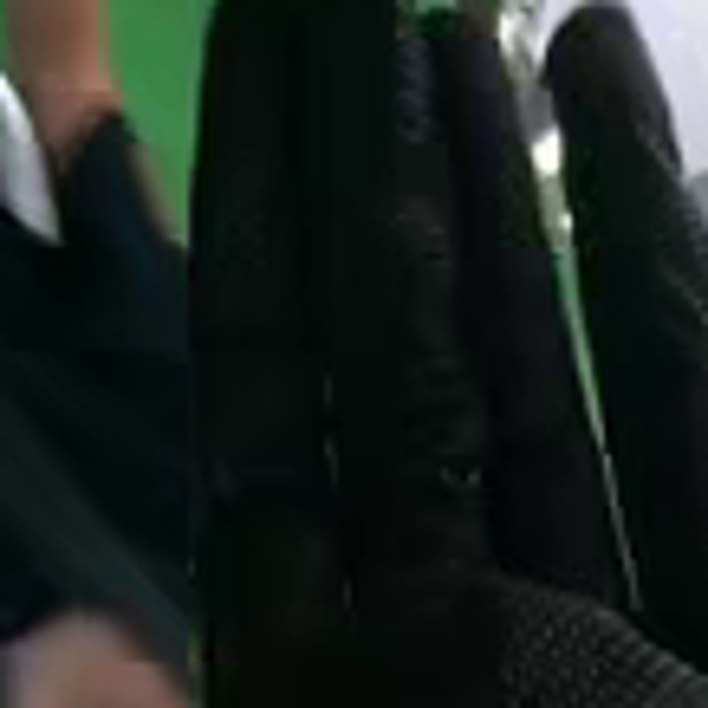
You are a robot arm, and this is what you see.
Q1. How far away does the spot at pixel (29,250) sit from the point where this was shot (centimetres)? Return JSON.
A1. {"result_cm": 77.7}

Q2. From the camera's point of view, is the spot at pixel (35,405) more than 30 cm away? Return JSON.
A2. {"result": true}

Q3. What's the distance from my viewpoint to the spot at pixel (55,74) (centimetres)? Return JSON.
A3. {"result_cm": 78.2}

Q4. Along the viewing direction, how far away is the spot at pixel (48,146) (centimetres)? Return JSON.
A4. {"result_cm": 78.4}

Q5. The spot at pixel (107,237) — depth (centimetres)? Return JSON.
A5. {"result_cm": 77.8}

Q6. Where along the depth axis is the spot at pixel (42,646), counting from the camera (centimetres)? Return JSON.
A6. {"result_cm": 72.5}

